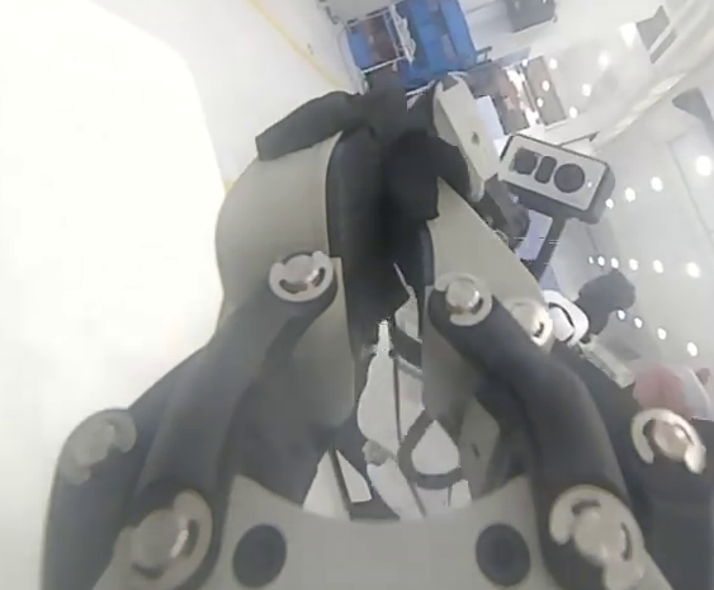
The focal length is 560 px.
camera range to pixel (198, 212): 0.700 metres
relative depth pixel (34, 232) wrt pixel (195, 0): -2.105 metres
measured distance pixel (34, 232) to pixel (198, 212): 0.259 metres
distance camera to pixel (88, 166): 0.524 metres
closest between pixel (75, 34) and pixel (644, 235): pixel (75, 34)
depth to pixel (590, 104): 8.010 metres
